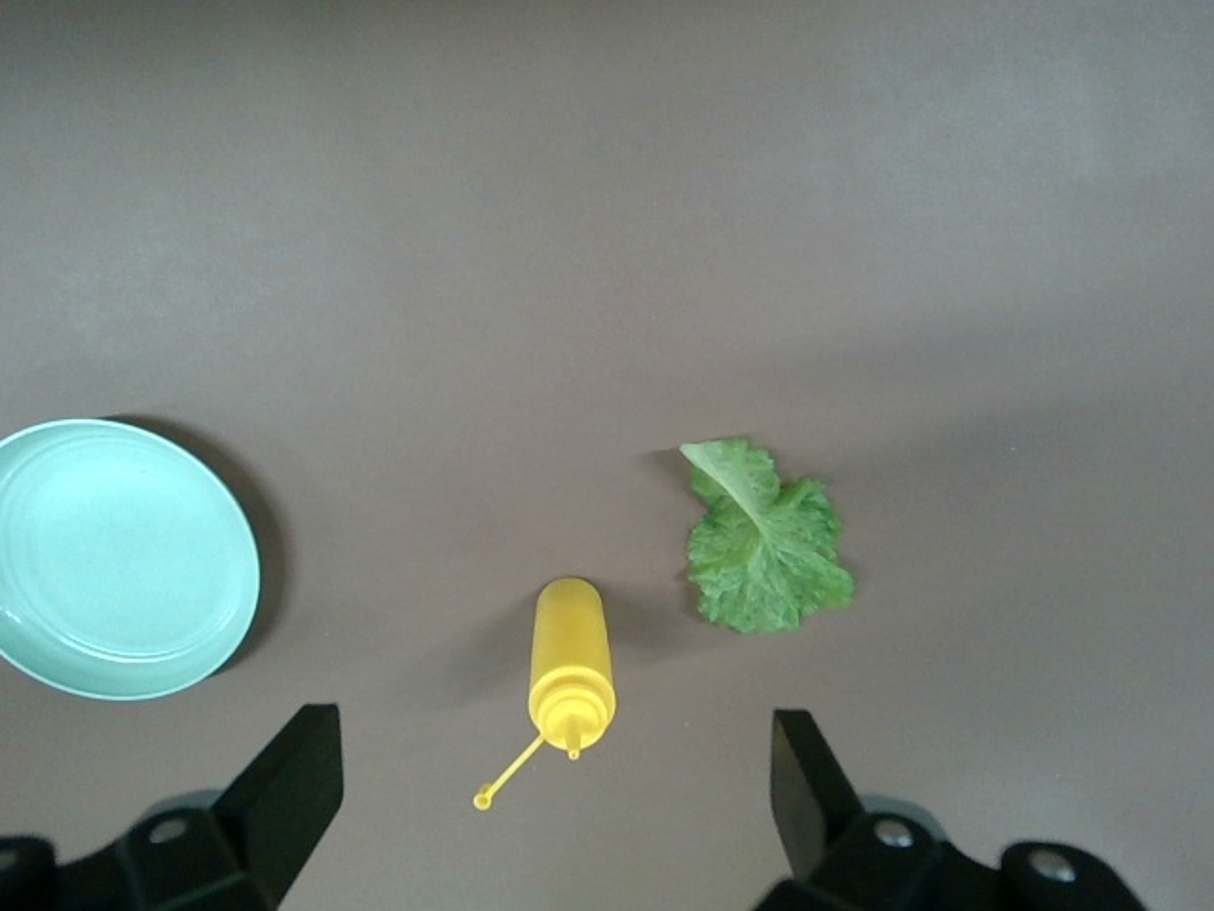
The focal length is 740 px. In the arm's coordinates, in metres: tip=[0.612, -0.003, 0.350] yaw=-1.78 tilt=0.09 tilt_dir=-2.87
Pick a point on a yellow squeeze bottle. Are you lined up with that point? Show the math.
Yellow squeeze bottle: at (571, 703)
Going straight down, the gripper lands at: (570, 448)
Offset right in the picture ~ -0.002 m
Offset up in the picture ~ -0.111 m
Picture right, in the arm's axes = (cos(yaw), sin(yaw)) = (cos(-1.78), sin(-1.78)) = (-0.208, -0.978)
Picture up, in the arm's axes = (-sin(yaw), cos(yaw)) = (0.978, -0.208)
Move = offset right * picture right + offset up * picture up = -0.002 * (-0.208, -0.978) + (-0.111) * (0.978, -0.208) = (-0.108, 0.025) m
New position = tip + move = (0.612, -0.003) + (-0.108, 0.025) = (0.504, 0.022) m
Distance to move = sqrt((-0.108)**2 + 0.025**2) = 0.111 m
Lined up (within 0.02 m)? 0.111 >= 0.02, so no
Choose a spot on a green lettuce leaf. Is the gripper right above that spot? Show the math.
Green lettuce leaf: at (765, 568)
Going straight down, the gripper lands at: (570, 448)
Offset right in the picture ~ 0.135 m
Offset up in the picture ~ -0.088 m
Picture right, in the arm's axes = (cos(yaw), sin(yaw)) = (cos(-1.78), sin(-1.78)) = (-0.208, -0.978)
Picture up, in the arm's axes = (-sin(yaw), cos(yaw)) = (0.978, -0.208)
Move = offset right * picture right + offset up * picture up = 0.135 * (-0.208, -0.978) + (-0.088) * (0.978, -0.208) = (-0.114, -0.114) m
New position = tip + move = (0.612, -0.003) + (-0.114, -0.114) = (0.498, -0.117) m
Distance to move = sqrt((-0.114)**2 + (-0.114)**2) = 0.161 m
Lined up (within 0.02 m)? 0.161 >= 0.02, so no
